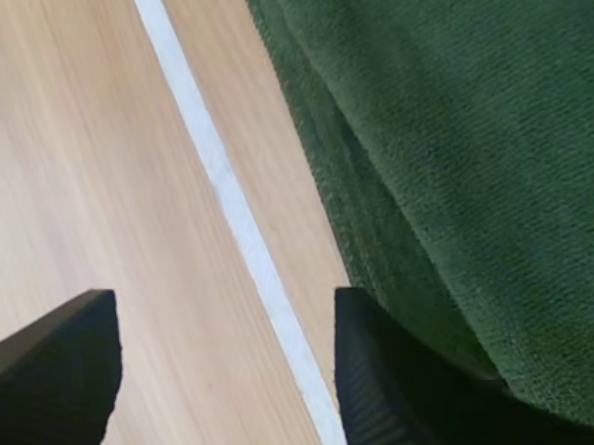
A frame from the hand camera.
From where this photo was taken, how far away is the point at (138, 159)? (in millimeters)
About 257 mm from the camera.
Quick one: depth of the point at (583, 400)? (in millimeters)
Estimated at 205 mm.
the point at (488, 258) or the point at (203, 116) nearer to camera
Closer: the point at (488, 258)
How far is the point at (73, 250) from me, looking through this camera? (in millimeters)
The depth is 276 mm.
